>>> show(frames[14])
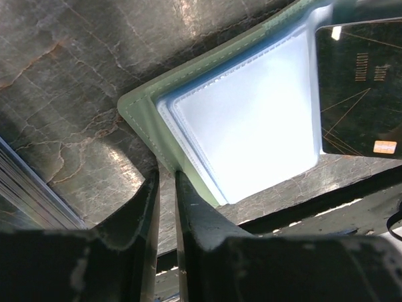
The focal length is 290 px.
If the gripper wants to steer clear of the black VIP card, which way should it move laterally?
left
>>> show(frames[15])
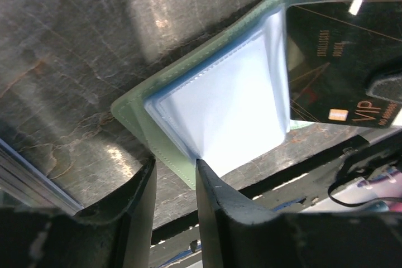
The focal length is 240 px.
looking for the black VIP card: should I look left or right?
right
